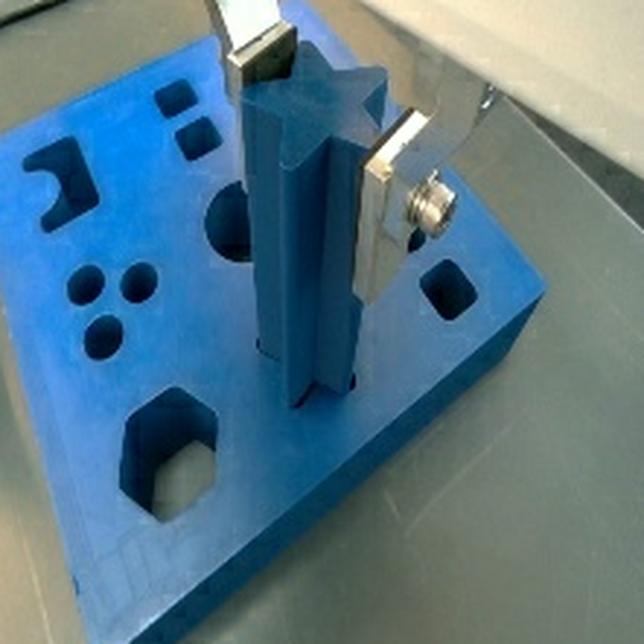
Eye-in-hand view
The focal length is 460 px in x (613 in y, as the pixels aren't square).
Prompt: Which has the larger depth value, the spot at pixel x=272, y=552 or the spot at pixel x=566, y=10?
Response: Farther: the spot at pixel x=272, y=552

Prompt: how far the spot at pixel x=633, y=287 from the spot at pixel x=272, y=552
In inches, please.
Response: 10.1 inches or so.

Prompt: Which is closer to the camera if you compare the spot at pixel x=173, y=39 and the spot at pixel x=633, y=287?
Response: I'd say the spot at pixel x=633, y=287.

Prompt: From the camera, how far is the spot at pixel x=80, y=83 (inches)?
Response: Estimated at 13.7 inches.

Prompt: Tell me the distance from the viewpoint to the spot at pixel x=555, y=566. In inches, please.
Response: It's 8.9 inches away.

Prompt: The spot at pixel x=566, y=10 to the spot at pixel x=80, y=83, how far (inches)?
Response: They're about 14.9 inches apart.

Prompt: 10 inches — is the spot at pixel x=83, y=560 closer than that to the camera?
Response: yes

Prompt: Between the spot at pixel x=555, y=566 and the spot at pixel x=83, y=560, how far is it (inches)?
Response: Approximately 8.4 inches.

